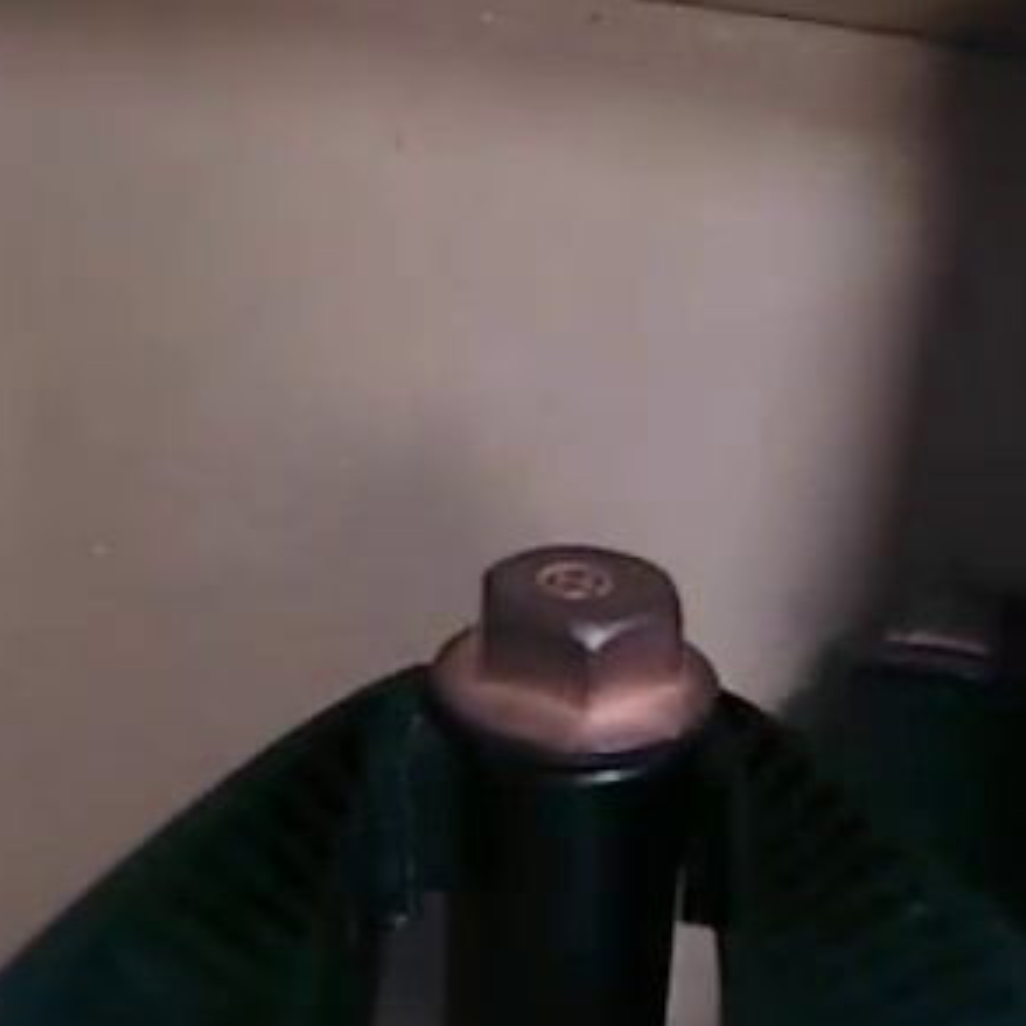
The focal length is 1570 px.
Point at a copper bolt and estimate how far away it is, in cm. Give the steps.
Position in the image: (579, 667)
Edges: (442, 653), (698, 653)
Size in pixels = 698 − 442 = 256 px
Actual size ≈ 2.0 cm
Depth = focal length × actual size ÷ size in pixels = 1570 × 2.0 ÷ 256 = 12.3 cm
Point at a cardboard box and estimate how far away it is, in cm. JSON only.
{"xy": [145, 166], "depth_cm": 18.2}
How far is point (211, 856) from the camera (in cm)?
10.7
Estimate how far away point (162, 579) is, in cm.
16.8
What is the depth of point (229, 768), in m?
0.16
